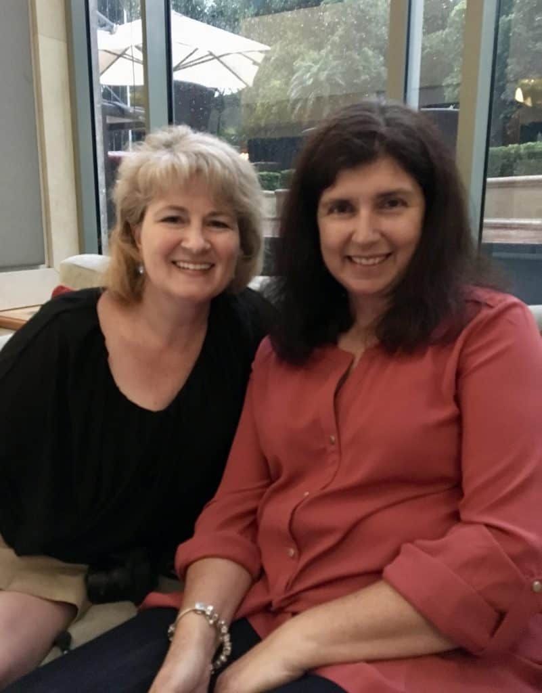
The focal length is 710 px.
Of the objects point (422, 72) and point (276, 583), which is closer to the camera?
point (276, 583)

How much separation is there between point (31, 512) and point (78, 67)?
2243 mm

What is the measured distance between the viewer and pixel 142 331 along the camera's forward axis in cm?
142

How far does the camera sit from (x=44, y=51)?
286 cm

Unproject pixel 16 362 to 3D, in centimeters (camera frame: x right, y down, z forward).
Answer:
(-49, 3, 135)

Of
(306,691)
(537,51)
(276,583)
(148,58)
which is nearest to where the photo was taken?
(306,691)

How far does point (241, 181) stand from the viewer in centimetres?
136

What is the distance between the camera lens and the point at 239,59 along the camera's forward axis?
265 centimetres

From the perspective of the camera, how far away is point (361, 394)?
3.62ft

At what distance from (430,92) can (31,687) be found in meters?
1.86

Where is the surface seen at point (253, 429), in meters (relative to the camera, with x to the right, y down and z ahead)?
(-0.03, 0.15, 1.27)

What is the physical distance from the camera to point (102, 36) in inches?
121

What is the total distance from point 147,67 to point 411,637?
97.2 inches

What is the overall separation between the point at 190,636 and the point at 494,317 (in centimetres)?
67

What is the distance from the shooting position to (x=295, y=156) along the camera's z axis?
3.90 feet

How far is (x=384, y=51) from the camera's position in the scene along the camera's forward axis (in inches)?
87.1

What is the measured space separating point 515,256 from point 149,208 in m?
1.21

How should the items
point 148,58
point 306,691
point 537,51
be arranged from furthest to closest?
point 148,58, point 537,51, point 306,691

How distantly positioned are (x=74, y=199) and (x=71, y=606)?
2070 millimetres

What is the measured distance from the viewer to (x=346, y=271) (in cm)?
115

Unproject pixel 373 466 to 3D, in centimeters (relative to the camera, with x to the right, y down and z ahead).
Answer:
(15, 18, 105)

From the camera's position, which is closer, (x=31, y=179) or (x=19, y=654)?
(x=19, y=654)

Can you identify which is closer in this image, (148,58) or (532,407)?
(532,407)
